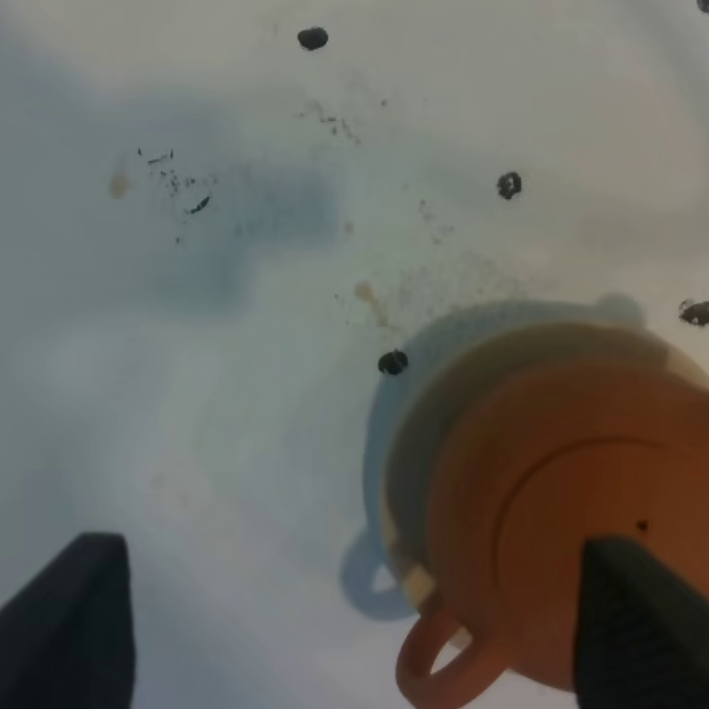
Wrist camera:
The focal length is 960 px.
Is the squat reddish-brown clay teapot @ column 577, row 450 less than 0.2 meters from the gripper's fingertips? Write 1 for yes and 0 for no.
1
